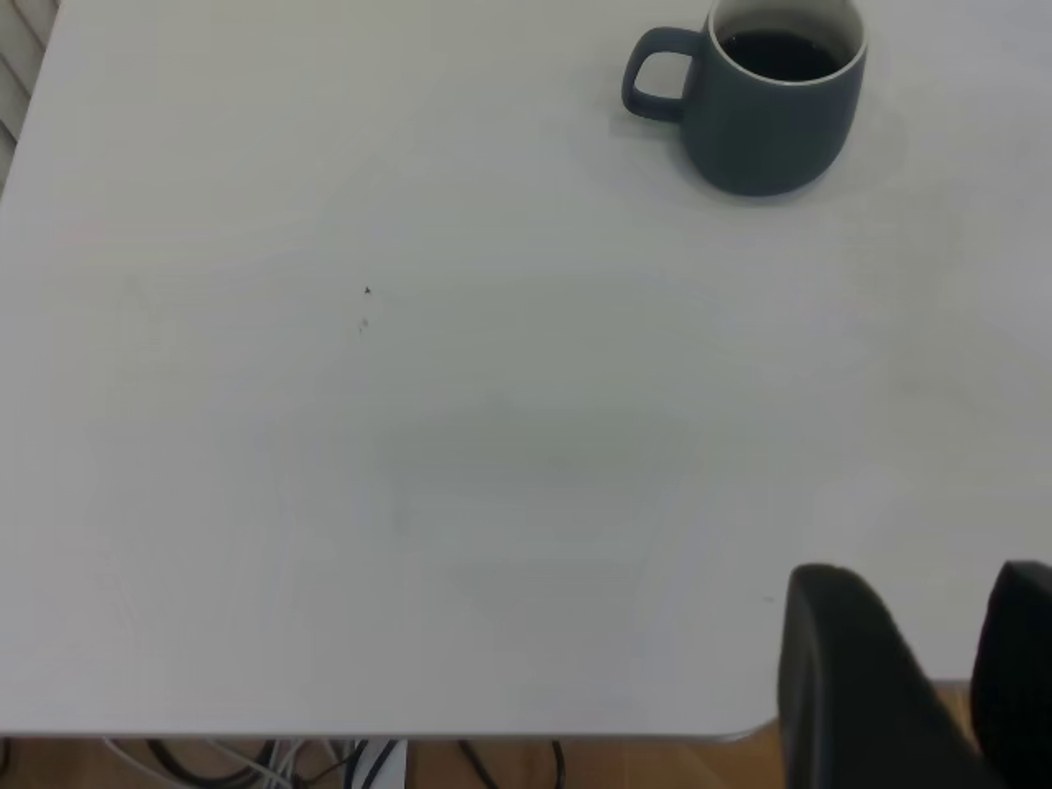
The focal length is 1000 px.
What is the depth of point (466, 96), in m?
0.617
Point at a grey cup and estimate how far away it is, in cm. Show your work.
Position in the image: (771, 101)
Edges: (622, 98), (858, 98)
Size in the image = 858 − 622 = 236 px
True size ≈ 13.5 cm
Depth = focal length × true size ÷ size in the image = 1000 × 13.5 ÷ 236 = 57.2 cm
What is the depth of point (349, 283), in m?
0.558
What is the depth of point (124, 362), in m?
0.539
